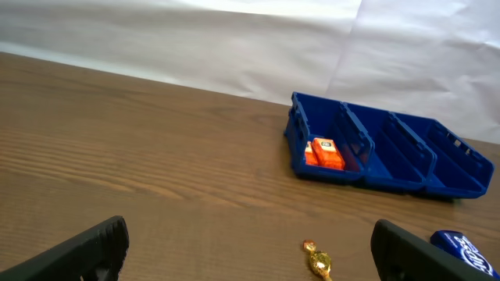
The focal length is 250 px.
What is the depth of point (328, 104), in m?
0.47
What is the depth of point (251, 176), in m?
0.37
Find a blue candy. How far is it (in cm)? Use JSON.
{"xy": [460, 249], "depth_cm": 29.5}
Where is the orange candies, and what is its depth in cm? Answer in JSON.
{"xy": [324, 153], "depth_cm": 40.5}
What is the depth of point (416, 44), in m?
0.53
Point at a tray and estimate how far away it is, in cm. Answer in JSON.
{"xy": [387, 148], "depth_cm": 45.5}
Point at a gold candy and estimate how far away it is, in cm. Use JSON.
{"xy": [317, 260], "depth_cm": 26.5}
